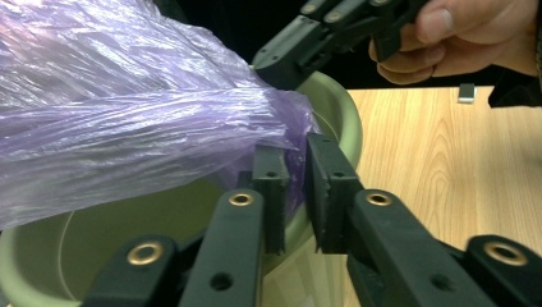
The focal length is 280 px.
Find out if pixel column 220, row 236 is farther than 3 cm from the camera yes
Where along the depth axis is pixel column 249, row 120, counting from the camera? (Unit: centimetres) 12.1 cm
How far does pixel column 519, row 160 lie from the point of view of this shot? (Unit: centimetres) 33.2 cm
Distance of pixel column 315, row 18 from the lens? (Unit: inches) 6.1 in
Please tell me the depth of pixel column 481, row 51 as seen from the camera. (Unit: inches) 7.1 in
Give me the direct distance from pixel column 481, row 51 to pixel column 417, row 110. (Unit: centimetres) 29.1 cm
